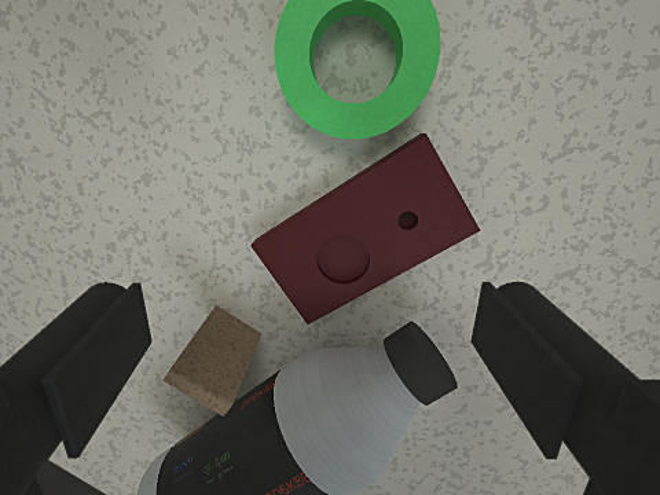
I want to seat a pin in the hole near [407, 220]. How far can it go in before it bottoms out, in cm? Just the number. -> 0.8
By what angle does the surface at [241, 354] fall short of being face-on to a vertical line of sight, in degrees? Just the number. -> 90
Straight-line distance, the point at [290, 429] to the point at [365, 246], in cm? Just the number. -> 7.9
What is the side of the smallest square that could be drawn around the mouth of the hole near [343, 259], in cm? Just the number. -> 2.3
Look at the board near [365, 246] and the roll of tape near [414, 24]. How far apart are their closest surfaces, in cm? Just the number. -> 0.9
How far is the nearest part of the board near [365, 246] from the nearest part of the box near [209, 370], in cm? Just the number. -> 2.6
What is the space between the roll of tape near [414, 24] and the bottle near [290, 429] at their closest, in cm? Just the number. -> 7.4
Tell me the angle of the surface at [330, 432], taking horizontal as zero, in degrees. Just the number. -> 37
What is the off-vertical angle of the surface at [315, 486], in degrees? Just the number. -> 87
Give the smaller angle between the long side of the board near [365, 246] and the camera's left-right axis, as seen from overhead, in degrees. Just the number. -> 33
